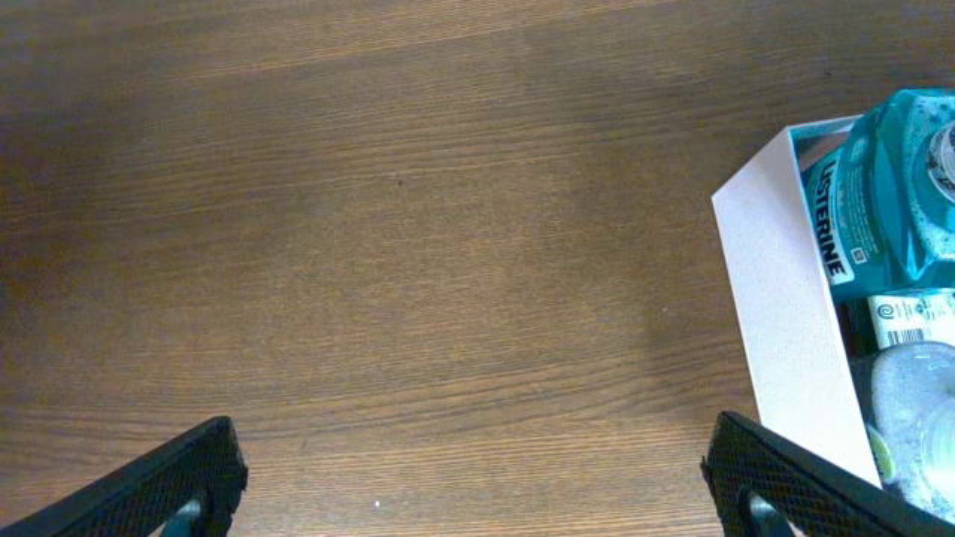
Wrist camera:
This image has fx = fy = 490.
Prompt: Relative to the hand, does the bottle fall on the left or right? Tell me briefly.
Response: Should be right.

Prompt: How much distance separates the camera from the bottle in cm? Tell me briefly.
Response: 18.0 cm from the camera.

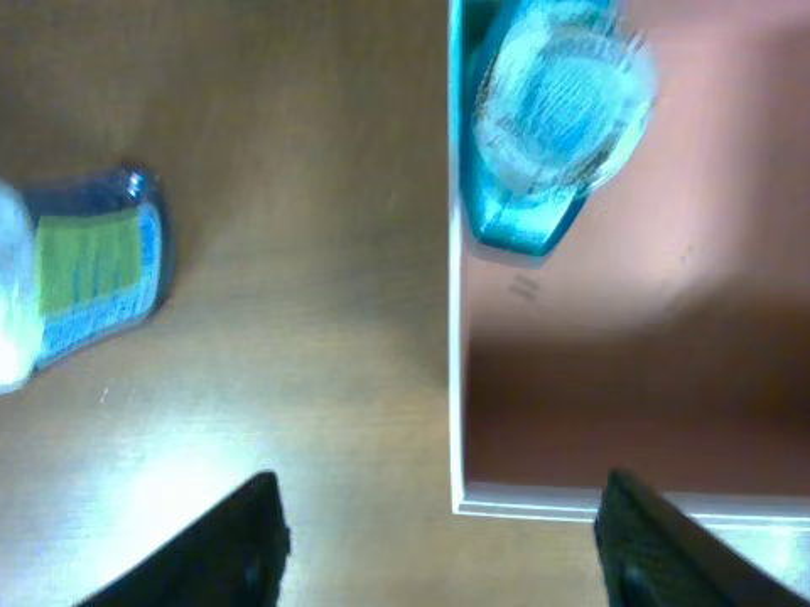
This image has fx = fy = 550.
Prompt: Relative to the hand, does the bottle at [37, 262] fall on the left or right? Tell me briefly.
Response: Should be left.

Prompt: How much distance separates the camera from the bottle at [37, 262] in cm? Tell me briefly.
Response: 20.6 cm from the camera.

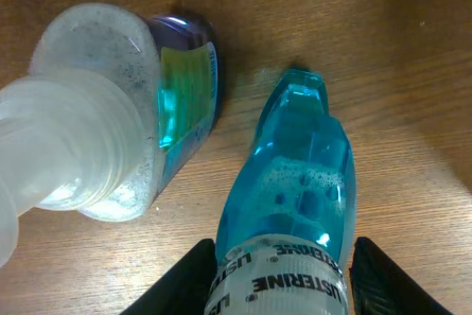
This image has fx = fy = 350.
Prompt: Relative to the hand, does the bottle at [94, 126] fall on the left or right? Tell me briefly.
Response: Should be left.

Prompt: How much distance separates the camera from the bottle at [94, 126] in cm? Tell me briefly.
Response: 9.7 cm from the camera.

